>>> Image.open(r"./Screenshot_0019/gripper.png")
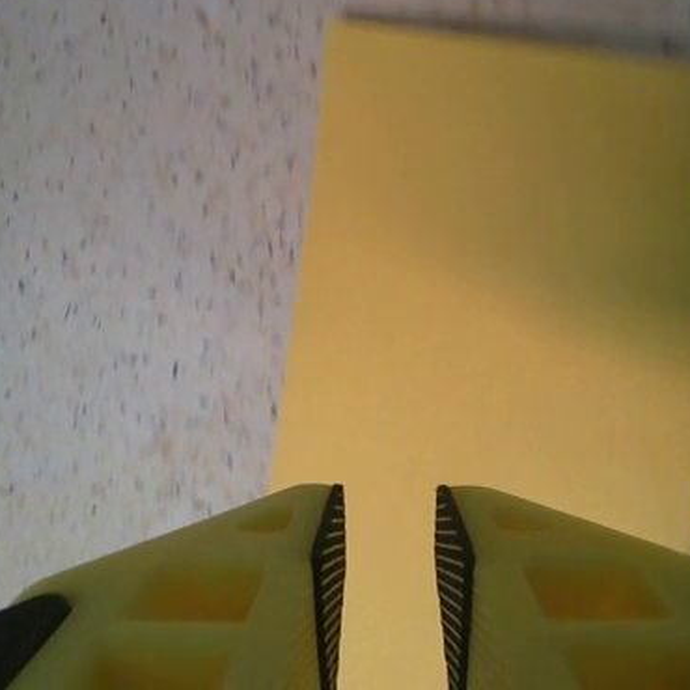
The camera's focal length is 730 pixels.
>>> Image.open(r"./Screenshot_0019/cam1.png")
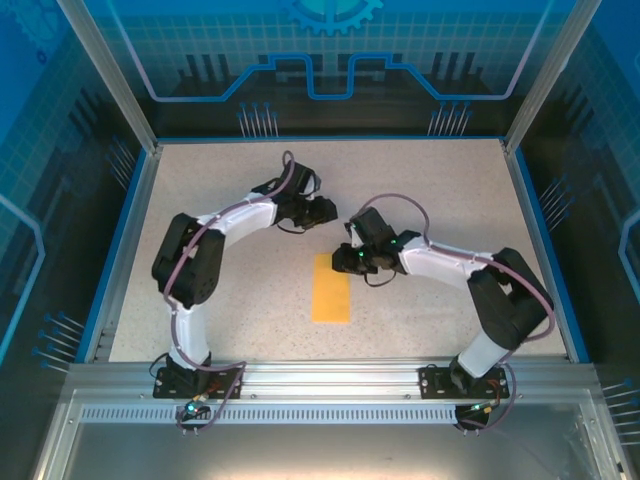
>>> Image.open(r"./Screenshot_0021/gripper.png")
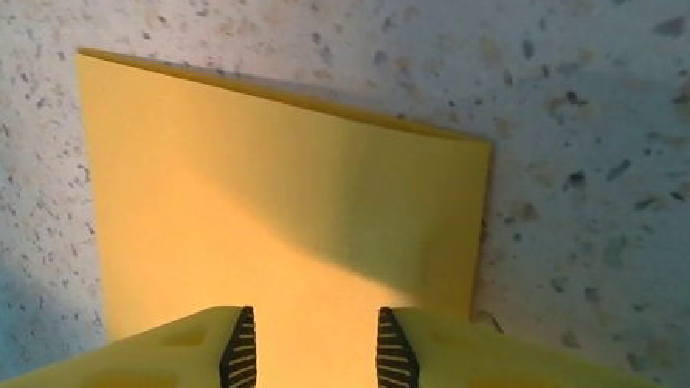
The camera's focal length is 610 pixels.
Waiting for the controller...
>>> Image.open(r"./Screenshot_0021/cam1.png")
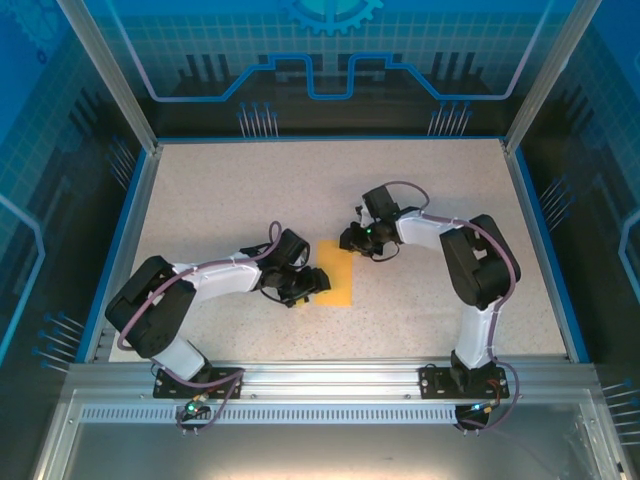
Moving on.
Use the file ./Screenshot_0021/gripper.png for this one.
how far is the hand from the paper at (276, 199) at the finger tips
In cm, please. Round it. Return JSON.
{"estimate_cm": 3}
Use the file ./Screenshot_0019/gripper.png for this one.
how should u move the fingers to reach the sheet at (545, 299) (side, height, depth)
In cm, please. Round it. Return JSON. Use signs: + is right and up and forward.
{"right_cm": 3, "up_cm": 0, "forward_cm": 5}
